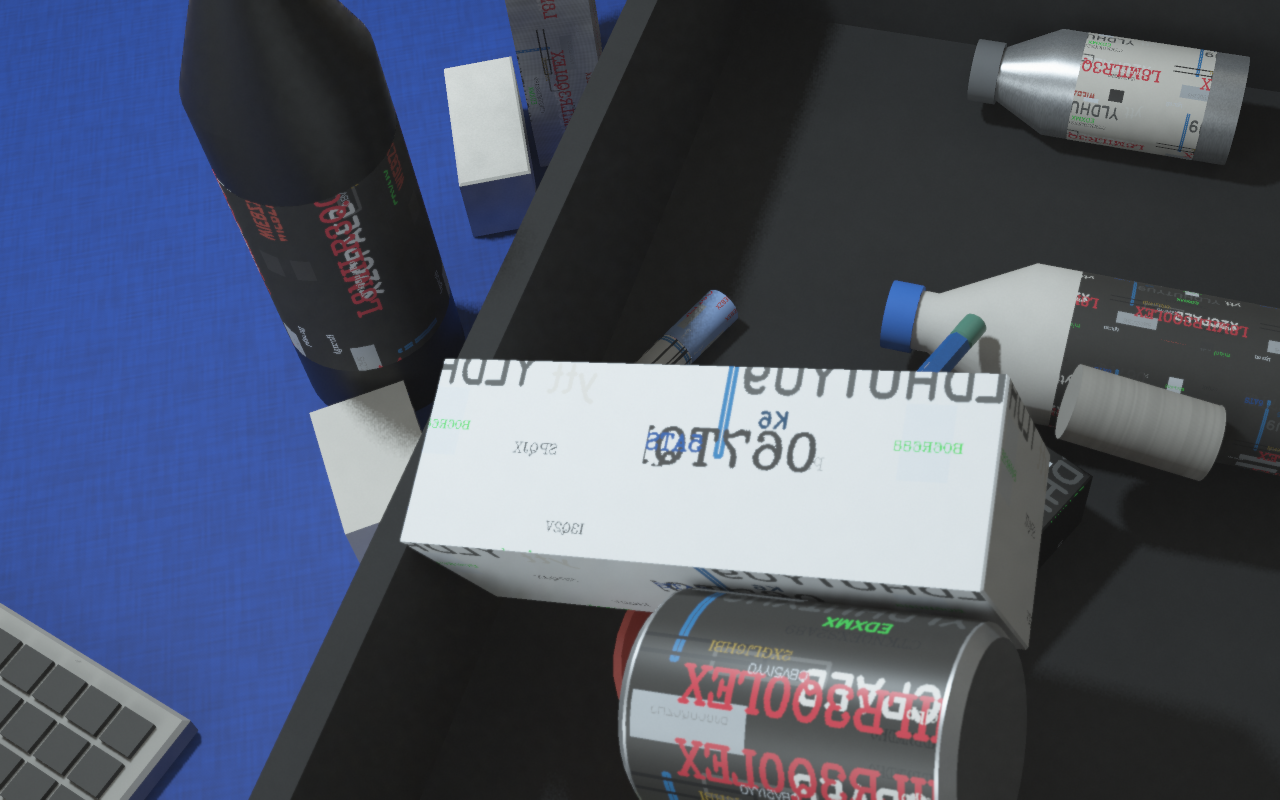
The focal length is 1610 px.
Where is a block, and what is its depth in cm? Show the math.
Pixel: (490, 145)
Endpoints: (477, 63), (505, 230)
Apparent span = sqrt((505 - 477)^2 + (230 - 63)^2) = 169 px
True span: about 8.9 cm
Distance from the camera = focal length * true span / apparent span = 1610 * 8.9 / 169 = 84.8 cm
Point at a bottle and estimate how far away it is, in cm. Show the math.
Pixel: (1116, 91)
Endpoints: (971, 68), (1239, 111)
Apparent span = sqrt((1239 - 971)^2 + (111 - 68)^2) = 271 px
True span: about 12.5 cm
Distance from the camera = focal length * true span / apparent span = 1610 * 12.5 / 271 = 74.3 cm
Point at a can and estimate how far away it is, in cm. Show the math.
Pixel: (819, 703)
Endpoints: (620, 693), (1025, 693)
Apparent span = 1025 - 620 = 405 px
True span: about 12.5 cm
Distance from the camera = focal length * true span / apparent span = 1610 * 12.5 / 405 = 49.7 cm
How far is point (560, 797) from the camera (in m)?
0.630
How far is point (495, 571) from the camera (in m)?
0.575
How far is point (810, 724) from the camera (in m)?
0.467
